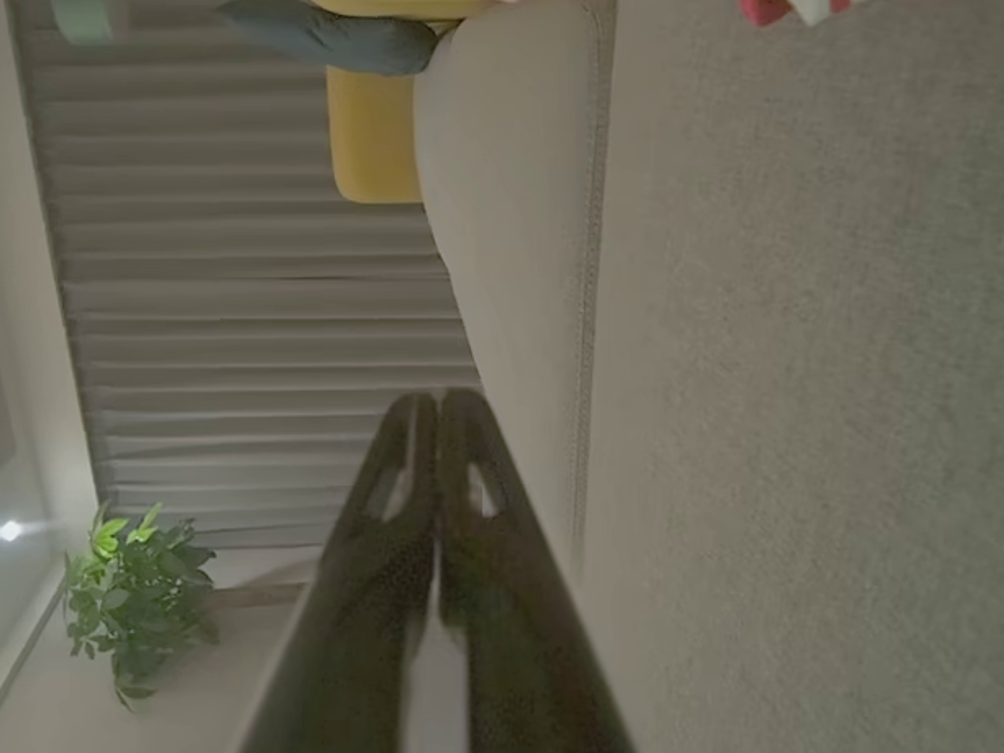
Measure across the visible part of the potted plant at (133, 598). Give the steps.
Real span ≈ 70.4 cm
Edges: (72, 647), (199, 546)
Apparent span = √((199 - 72)² + (647 - 546)²) = 162 px
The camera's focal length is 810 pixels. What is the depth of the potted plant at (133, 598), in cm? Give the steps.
Distance from the camera = focal length · real span / apparent span = 810 · 70.4 / 162 = 352.0 cm
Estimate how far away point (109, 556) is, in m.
3.645
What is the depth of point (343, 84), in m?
2.726
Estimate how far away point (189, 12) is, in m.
3.562
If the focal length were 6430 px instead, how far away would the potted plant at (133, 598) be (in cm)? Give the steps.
Distance from the camera = focal length · real span / apparent span = 6430 · 70.4 / 162 = 2794.3 cm
